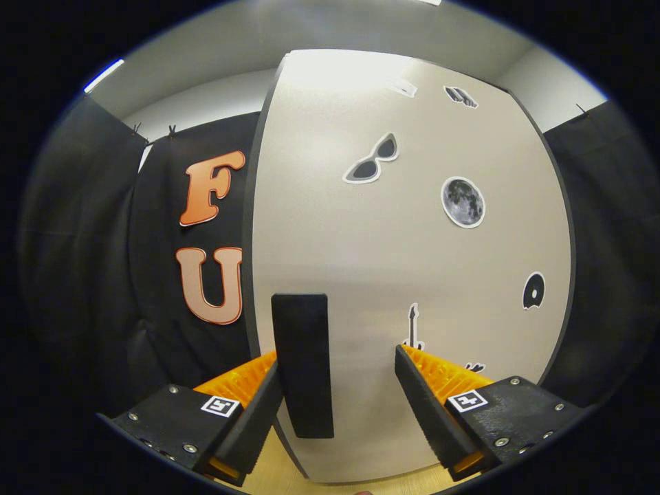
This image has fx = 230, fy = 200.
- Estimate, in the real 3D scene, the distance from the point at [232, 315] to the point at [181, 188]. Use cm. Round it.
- Close to 62 centimeters.
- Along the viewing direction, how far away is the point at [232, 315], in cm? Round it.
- I'd say 71 centimeters.
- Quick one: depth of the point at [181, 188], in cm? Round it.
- It's roughly 76 centimeters from the lens.
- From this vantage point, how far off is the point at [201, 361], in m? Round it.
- It's 0.70 meters away.
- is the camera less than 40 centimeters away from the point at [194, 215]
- no
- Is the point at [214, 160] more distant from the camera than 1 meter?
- no
